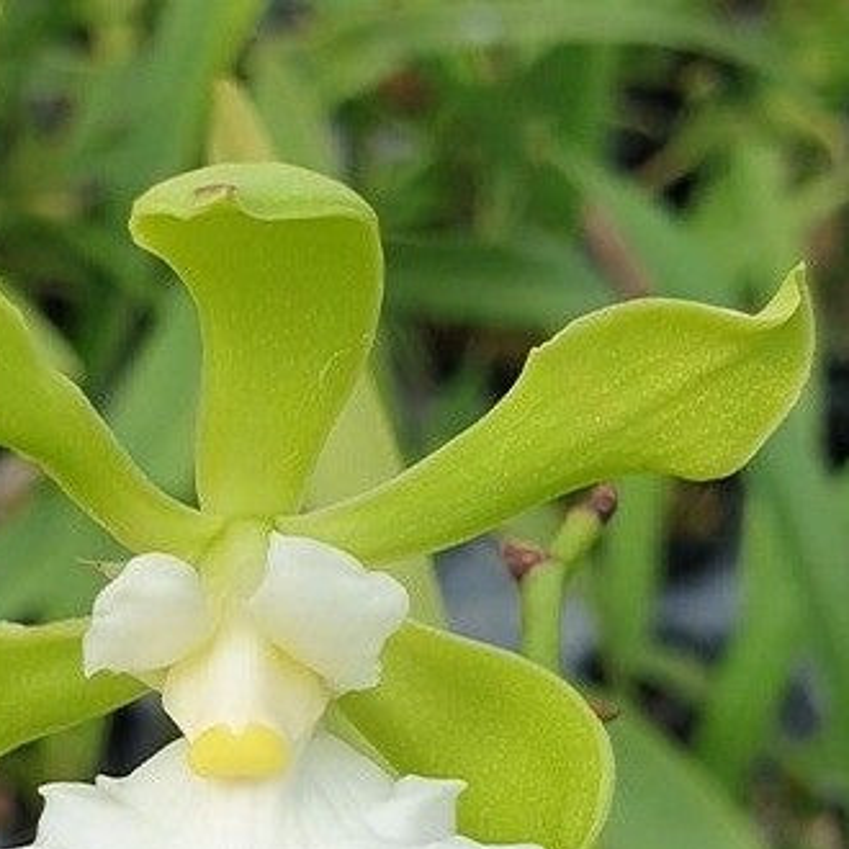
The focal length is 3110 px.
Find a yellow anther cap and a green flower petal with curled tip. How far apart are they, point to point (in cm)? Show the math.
Yellow anther cap: pixel (240, 752), depth ≈ 19.0 cm
Green flower petal with curled tip: pixel (595, 418), depth ≈ 19.0 cm
Difference in the image plane ≈ 3.0 cm
Depth difference = 19.0 − 19.0 = 0.0 cm
Total distance = √(difference in the image plane² + depth difference²) = √(3.0² + 0.0²) = 3.0 cm
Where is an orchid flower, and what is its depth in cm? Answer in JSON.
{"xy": [258, 672], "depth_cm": 19.4}
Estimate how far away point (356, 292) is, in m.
0.19
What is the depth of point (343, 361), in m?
0.20
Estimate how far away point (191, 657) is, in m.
0.20
